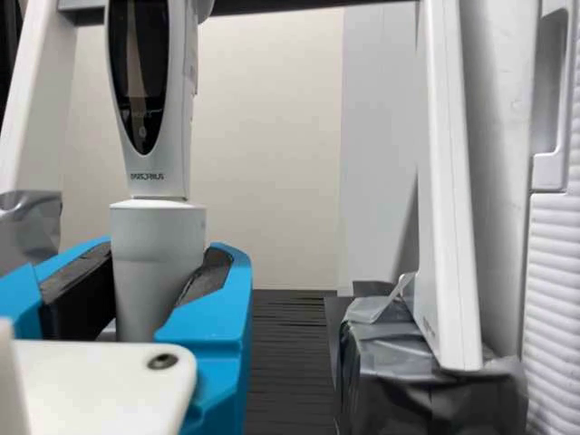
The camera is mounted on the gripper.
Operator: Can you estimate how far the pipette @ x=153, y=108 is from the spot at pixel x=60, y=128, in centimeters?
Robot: Around 22.6 cm.
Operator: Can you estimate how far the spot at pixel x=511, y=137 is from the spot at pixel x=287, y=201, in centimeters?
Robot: Around 65.2 cm.
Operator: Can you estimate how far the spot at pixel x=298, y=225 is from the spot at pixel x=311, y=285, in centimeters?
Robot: Around 13.8 cm.
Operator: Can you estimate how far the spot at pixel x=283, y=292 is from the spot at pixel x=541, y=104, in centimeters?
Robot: Around 60.3 cm.
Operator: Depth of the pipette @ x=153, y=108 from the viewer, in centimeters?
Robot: It's about 10.9 cm away.
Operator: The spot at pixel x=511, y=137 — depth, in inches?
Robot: Roughly 9.3 in.
